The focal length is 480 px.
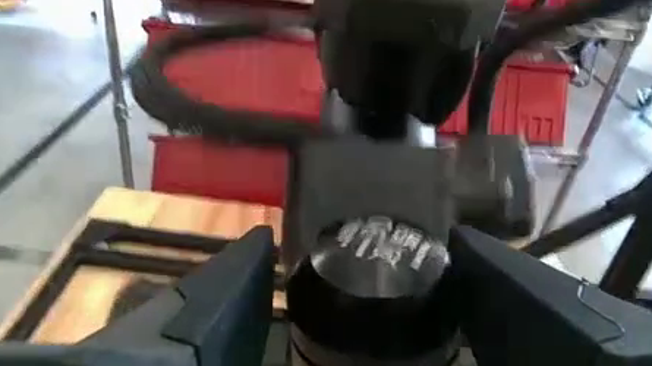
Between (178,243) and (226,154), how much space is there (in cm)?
64.4

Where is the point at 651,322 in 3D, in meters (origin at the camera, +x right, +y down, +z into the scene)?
(0.044, 0.019, 0.064)

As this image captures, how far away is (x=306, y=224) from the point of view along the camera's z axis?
0.128 m

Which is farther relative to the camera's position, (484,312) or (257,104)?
(257,104)

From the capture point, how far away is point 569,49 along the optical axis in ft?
3.844

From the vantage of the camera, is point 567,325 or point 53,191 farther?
point 53,191

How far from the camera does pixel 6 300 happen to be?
4.578 feet

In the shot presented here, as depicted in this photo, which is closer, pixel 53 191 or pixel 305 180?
pixel 305 180

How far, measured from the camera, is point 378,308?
91 mm

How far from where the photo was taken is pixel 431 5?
15.4 centimetres

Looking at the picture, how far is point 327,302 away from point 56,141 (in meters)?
2.355

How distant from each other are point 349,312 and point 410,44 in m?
0.108

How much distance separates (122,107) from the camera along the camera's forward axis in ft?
3.704

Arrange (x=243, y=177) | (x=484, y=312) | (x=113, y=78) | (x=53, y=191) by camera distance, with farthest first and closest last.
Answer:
(x=53, y=191)
(x=243, y=177)
(x=113, y=78)
(x=484, y=312)

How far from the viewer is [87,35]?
10.501ft

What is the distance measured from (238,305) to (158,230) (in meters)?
0.666

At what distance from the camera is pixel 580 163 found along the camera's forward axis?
1.282m

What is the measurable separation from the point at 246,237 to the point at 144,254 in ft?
2.015

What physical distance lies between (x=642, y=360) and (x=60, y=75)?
3.076 m

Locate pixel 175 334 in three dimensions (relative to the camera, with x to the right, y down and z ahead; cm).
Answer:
(-1.9, 1.9, 5.9)

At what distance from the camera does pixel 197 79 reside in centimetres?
115.4

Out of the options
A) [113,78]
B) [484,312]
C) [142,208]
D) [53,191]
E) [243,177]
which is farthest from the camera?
[53,191]

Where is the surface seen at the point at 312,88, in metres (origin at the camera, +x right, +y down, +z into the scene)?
(-0.034, -0.236, 1.178)
